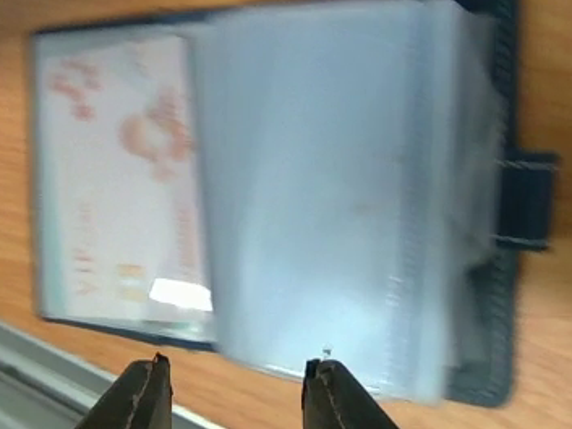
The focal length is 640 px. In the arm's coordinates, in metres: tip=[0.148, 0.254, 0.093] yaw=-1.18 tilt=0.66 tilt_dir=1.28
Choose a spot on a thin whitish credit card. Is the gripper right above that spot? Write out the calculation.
Thin whitish credit card: pixel (123, 144)
Going straight down, the gripper lands at: (382, 296)
Error right in the picture ~ -0.085 m
Error up in the picture ~ 0.035 m
Picture right, in the arm's axes = (cos(yaw), sin(yaw)) = (cos(-1.18), sin(-1.18)) = (0.381, -0.925)
Picture up, in the arm's axes = (-sin(yaw), cos(yaw)) = (0.925, 0.381)
Move = error right * picture right + error up * picture up = -0.085 * (0.381, -0.925) + 0.035 * (0.925, 0.381) = (0.000, 0.092) m
Target = tip + move = (0.148, 0.254) + (0.000, 0.092) = (0.148, 0.346) m
Distance to move = sqrt(0.000**2 + 0.092**2) = 0.092 m
Lined up (within 0.02 m)? 0.092 >= 0.02, so no
